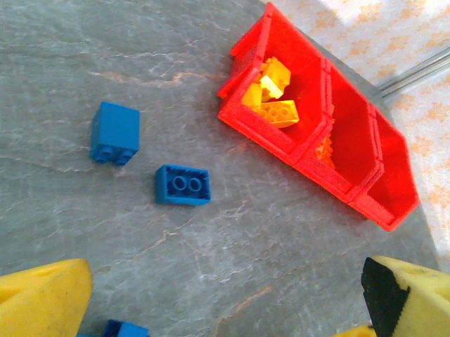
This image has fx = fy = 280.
Measured from the camera, the red tray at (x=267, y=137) is 330 millimeters away.
In this image, the red tray sits on the gripper's right.
